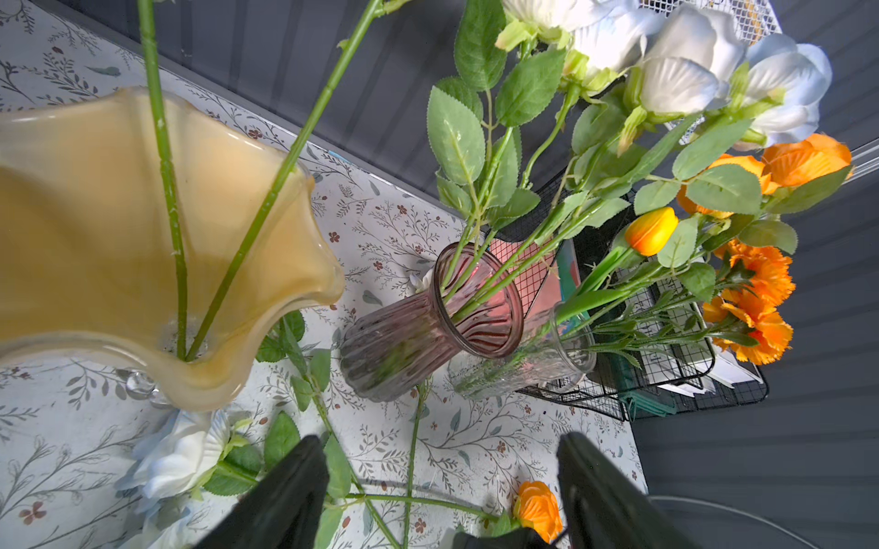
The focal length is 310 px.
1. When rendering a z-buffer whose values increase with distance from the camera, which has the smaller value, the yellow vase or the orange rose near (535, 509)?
the yellow vase
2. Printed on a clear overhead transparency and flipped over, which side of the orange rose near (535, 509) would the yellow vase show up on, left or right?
right
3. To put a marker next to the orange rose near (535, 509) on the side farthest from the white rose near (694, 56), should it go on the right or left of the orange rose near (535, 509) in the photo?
left
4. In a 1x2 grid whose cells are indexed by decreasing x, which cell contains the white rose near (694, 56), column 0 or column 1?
column 0
